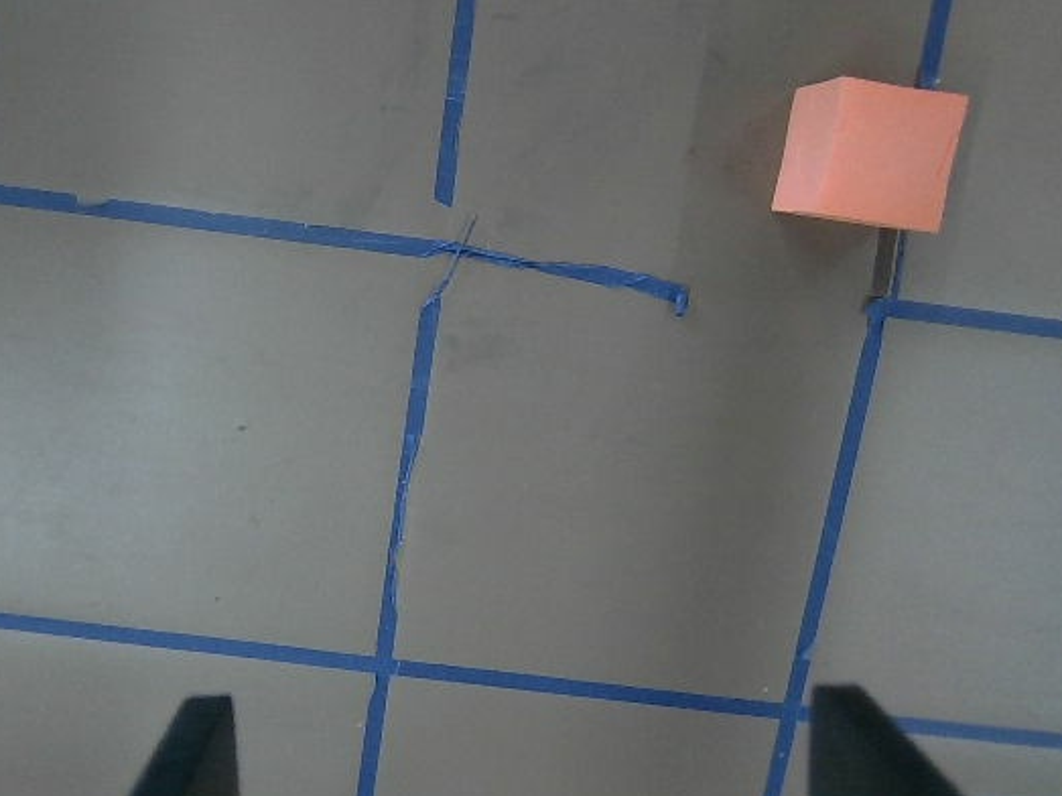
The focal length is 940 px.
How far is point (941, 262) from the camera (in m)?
0.50
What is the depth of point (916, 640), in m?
0.54
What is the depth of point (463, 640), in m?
0.54
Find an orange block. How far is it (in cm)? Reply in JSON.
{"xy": [870, 145], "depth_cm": 42.7}
